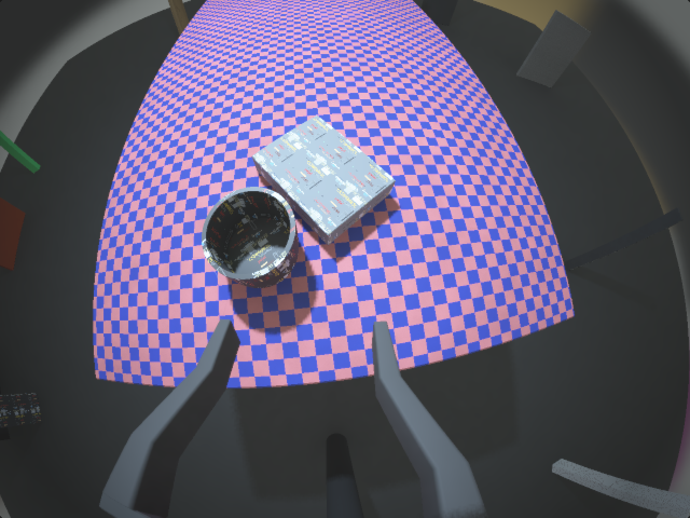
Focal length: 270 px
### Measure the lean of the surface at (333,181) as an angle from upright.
Approx. 90°.

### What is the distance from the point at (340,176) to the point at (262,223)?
Approx. 108mm.

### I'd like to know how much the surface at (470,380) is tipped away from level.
Approx. 0°.

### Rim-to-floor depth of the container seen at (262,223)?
Approx. 60mm.

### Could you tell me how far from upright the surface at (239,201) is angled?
Approx. 1°.

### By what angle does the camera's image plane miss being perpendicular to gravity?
Approx. 17°.

